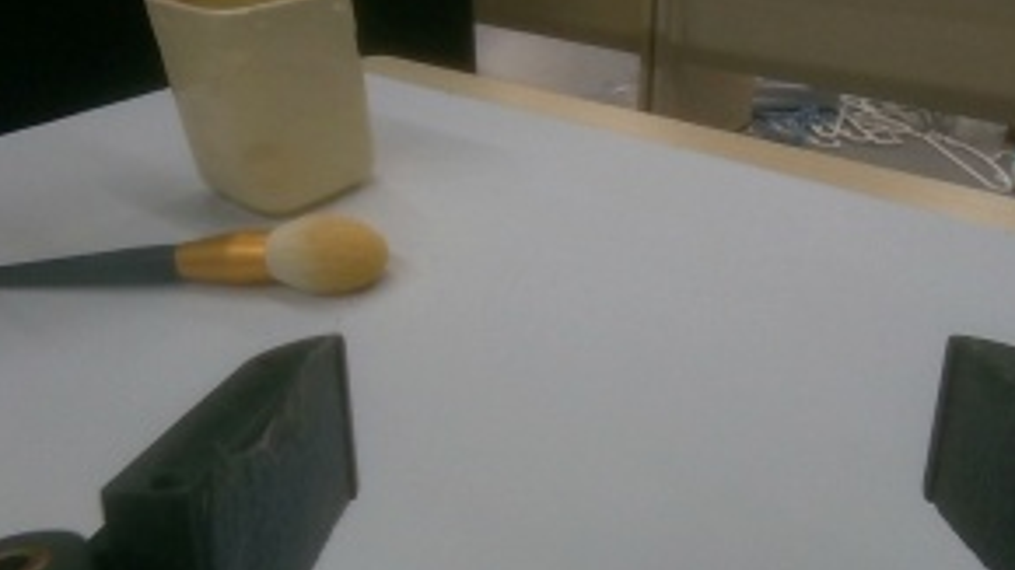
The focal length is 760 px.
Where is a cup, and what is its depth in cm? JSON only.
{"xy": [253, 29], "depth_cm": 35.9}
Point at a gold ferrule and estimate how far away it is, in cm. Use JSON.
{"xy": [222, 260], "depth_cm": 35.3}
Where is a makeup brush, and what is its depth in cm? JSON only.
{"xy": [320, 257], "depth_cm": 33.9}
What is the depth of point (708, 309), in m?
0.343
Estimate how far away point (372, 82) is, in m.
0.611
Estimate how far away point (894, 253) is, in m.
0.383
